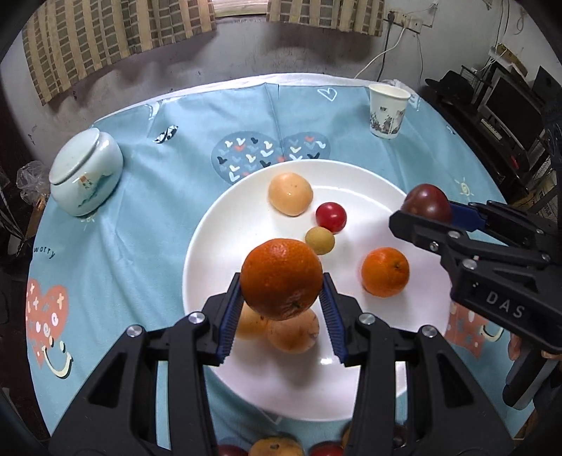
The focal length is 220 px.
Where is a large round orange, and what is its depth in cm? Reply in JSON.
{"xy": [281, 277], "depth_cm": 9.3}
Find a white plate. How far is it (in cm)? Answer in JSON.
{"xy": [309, 385], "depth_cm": 14.0}
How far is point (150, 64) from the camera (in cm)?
57.9
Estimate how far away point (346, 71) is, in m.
0.804
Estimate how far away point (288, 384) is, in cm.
14.0
